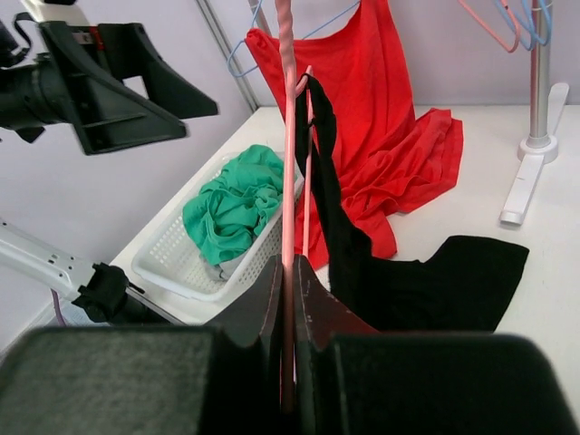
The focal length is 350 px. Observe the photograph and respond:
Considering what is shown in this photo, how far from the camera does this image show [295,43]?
62.6 cm

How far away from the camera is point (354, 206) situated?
643mm

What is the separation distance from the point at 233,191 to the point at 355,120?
0.945 feet

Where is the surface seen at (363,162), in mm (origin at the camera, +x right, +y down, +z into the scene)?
(143, -116, 693)

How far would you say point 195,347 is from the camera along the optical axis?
33 millimetres

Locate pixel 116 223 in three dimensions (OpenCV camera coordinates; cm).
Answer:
(-47.6, 0.4, 95.8)

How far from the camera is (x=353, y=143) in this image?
27.91 inches

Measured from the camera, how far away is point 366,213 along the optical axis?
63.5cm

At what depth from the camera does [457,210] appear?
0.61 metres

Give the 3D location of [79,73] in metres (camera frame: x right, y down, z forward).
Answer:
(-0.167, -0.117, 0.275)

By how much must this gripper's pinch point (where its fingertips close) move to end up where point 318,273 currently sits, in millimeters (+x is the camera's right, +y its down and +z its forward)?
(51, 74, 484)

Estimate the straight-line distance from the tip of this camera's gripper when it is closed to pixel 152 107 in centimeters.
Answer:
21.0

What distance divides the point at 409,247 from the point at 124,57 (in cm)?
49.1

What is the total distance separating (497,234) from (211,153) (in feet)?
2.87

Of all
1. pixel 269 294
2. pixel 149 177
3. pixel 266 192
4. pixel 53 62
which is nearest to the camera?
pixel 269 294

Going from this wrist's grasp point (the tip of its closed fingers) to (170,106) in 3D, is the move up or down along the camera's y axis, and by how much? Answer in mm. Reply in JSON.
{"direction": "up", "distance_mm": 143}

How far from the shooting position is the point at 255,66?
3.620 ft

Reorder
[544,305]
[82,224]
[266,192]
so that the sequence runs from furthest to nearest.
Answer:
[82,224] → [266,192] → [544,305]

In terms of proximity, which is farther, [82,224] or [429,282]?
[82,224]

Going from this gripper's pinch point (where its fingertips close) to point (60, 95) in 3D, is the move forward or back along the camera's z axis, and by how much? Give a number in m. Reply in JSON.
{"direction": "forward", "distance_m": 0.164}

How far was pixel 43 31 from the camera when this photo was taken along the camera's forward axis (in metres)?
0.26

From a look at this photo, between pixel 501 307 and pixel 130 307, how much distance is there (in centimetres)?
62.4

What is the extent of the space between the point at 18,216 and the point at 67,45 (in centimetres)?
69.6

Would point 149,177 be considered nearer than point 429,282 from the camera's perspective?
No

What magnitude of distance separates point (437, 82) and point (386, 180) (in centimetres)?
33.9

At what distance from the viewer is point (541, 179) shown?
593mm

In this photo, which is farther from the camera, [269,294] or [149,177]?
[149,177]
